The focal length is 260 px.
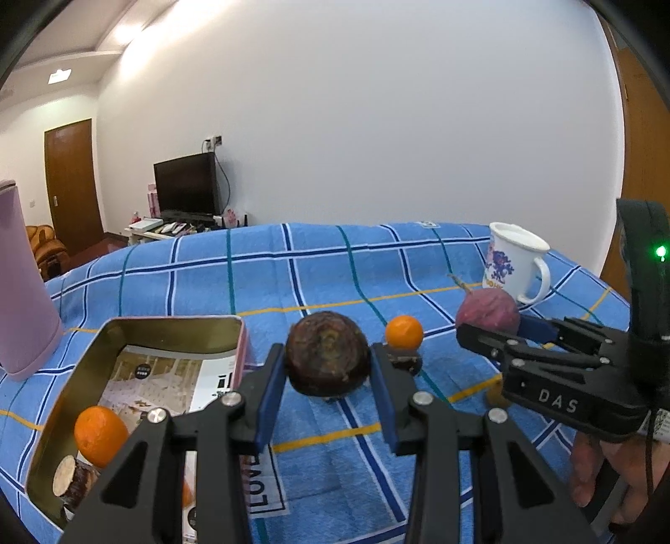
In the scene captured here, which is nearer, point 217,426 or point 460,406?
point 217,426

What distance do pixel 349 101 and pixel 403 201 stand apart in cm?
59.9

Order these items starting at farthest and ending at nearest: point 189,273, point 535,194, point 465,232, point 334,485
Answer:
point 535,194 → point 465,232 → point 189,273 → point 334,485

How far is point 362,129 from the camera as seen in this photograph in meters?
1.099

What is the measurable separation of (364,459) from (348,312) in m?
0.168

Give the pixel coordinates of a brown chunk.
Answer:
(69,481)

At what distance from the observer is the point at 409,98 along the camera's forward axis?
92.7 cm

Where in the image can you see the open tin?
[101, 360]

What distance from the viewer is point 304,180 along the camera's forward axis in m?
1.350

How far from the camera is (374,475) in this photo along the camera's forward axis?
0.126 m

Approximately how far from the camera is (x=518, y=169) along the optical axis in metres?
0.852

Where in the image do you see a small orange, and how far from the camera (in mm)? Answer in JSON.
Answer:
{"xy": [404, 333], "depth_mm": 212}

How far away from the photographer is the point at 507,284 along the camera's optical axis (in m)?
0.288

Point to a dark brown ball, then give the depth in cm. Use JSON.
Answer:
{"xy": [327, 354], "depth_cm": 10.6}

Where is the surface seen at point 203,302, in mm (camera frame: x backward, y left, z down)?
(-273, 145, 19)

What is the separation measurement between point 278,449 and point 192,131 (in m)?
2.100

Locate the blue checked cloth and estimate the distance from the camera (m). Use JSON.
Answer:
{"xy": [335, 268], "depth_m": 0.327}

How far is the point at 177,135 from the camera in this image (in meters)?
1.550

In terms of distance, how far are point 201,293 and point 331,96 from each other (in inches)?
50.47

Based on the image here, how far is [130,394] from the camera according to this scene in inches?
6.27

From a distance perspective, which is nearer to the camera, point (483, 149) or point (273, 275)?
point (273, 275)

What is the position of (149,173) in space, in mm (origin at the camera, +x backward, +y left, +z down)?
(-1869, 1748, -1110)
